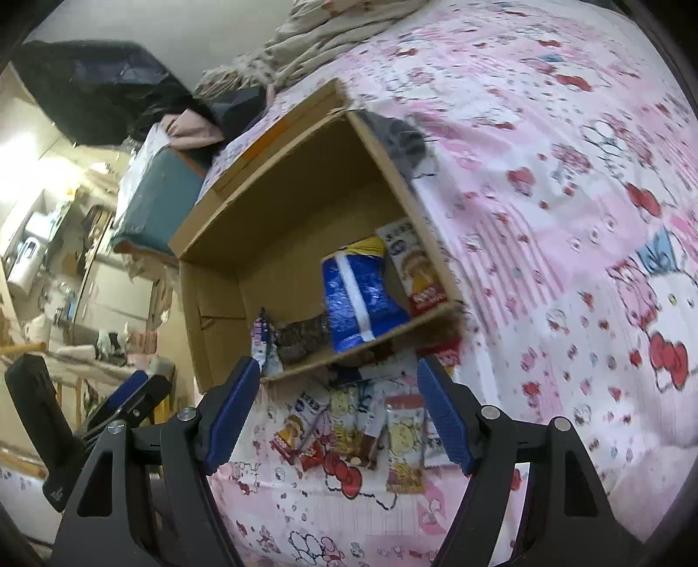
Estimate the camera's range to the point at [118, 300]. It's 1.954 m away.
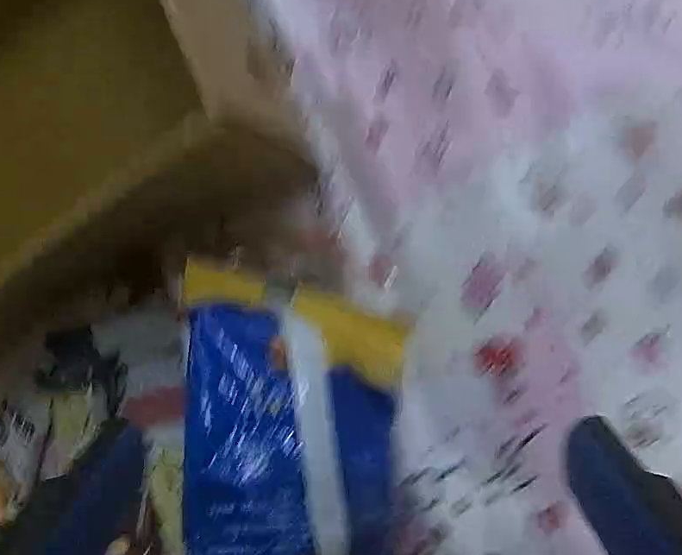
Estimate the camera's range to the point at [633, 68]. It's 0.153 m away.
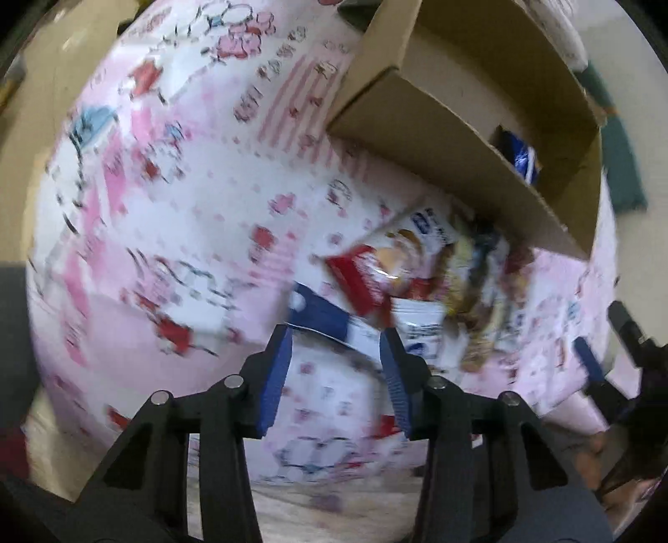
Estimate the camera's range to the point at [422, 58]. It's 0.170 m away.
